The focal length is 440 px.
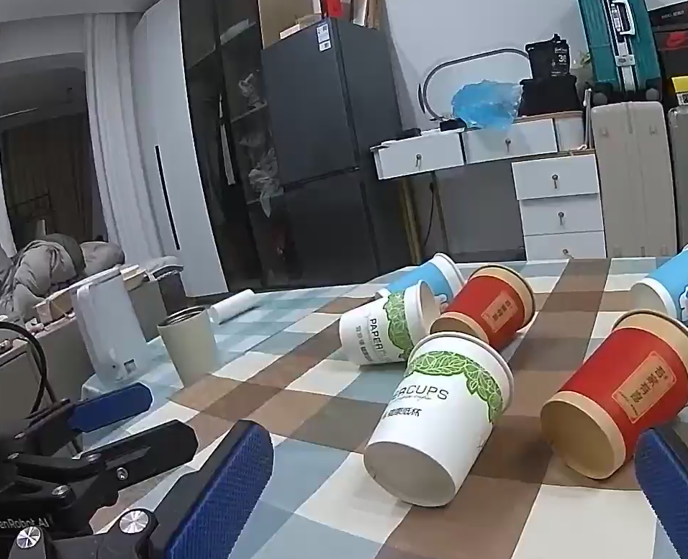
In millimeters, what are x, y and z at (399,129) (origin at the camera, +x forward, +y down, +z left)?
(3065, -1086, -362)

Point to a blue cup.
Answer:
(434, 277)

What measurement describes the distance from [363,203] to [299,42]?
47.25 inches

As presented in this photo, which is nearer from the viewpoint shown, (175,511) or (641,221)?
(175,511)

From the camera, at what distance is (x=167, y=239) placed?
433.0 cm

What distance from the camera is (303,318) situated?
64.1cm

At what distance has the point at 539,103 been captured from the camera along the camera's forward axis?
2.073 meters

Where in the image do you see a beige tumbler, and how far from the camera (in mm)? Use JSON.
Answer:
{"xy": [189, 345], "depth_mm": 649}

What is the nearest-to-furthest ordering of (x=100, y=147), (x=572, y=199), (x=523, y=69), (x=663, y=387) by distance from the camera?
(x=663, y=387) < (x=572, y=199) < (x=523, y=69) < (x=100, y=147)

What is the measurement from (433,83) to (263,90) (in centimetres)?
128.2

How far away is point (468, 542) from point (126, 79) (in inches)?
197.40

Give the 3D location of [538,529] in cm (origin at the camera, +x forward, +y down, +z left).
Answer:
(17.5, 12.3, -8.9)

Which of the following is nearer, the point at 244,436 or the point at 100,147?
the point at 244,436

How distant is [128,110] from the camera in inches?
157.88

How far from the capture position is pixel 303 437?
32.4 centimetres

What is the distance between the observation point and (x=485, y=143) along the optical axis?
224.9 cm

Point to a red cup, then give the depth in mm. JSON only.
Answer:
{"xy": [491, 309], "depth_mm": 357}

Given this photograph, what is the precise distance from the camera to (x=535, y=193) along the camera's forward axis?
2.143 meters

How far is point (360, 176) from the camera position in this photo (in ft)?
8.907

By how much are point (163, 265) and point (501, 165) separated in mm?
2096
